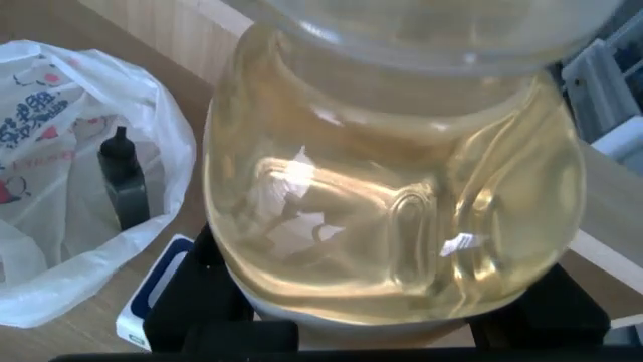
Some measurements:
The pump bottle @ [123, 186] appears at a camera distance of 35.4 cm.
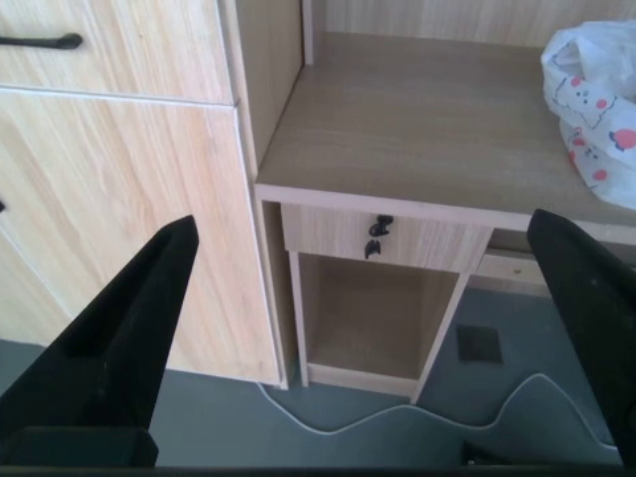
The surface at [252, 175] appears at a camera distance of 57.3 cm.
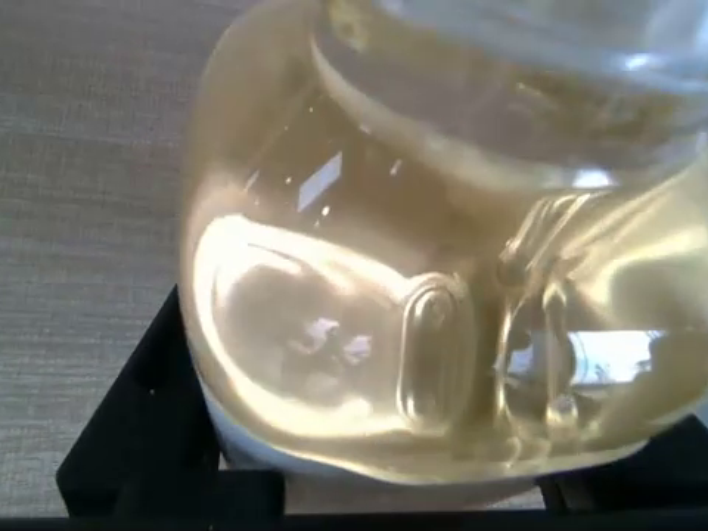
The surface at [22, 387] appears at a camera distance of 14.8 cm.
